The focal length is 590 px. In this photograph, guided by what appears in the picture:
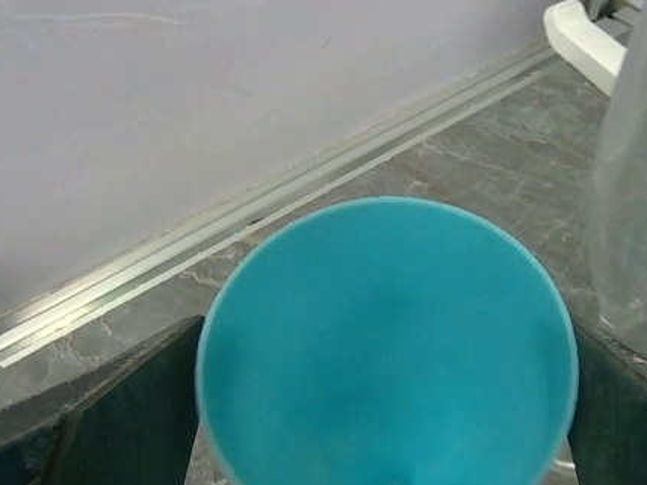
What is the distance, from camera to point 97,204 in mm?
394

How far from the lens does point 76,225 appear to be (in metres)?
0.395

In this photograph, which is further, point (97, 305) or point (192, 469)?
point (97, 305)

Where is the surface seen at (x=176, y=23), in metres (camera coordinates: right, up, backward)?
(-0.083, 0.126, -0.350)

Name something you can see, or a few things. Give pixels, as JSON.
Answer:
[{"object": "upright turquoise wine glass", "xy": [387, 361]}]

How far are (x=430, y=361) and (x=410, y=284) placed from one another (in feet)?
0.089

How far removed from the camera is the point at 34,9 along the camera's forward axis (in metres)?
0.307

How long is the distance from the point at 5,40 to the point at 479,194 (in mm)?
272

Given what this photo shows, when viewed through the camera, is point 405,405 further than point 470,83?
No

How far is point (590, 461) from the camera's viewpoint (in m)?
0.115

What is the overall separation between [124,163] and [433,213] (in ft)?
0.958

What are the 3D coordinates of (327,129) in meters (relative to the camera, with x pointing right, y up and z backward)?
(0.004, 0.088, -0.465)

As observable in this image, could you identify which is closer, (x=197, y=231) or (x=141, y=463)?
(x=141, y=463)

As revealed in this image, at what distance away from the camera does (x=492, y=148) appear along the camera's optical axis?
0.397 m

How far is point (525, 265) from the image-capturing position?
0.130 metres

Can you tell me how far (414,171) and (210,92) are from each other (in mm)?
141

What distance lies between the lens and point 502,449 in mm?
147

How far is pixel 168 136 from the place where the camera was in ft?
1.290
